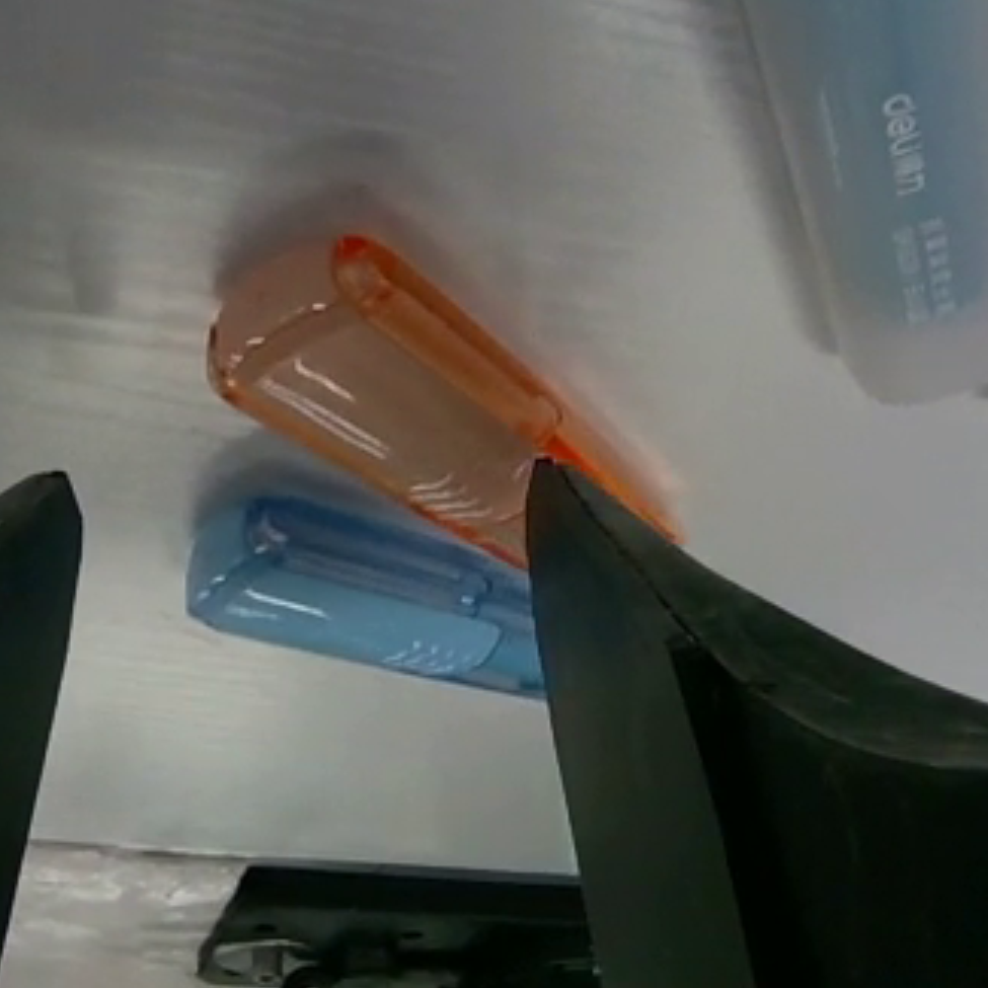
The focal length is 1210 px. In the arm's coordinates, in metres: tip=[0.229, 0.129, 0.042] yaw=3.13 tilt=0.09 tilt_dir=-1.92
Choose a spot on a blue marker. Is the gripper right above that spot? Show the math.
Blue marker: at (287, 570)
Spot straight below the gripper: (300, 441)
Gap right in the image ~ -0.004 m
Gap up in the image ~ -0.035 m
Image right, in the arm's axes = (cos(yaw), sin(yaw)) = (cos(3.13), sin(3.13)) = (-1.000, 0.012)
Image up, in the arm's axes = (-sin(yaw), cos(yaw)) = (-0.012, -1.000)
Move = gap right * image right + gap up * image up = -0.004 * (-1.000, 0.012) + (-0.035) * (-0.012, -1.000) = (0.004, 0.035) m
Goal = tip + move = (0.229, 0.129) + (0.004, 0.035) = (0.233, 0.164) m
Distance to move = sqrt(0.004**2 + 0.035**2) = 0.035 m
Lined up (within 0.02 m)? 0.035 >= 0.02, so no
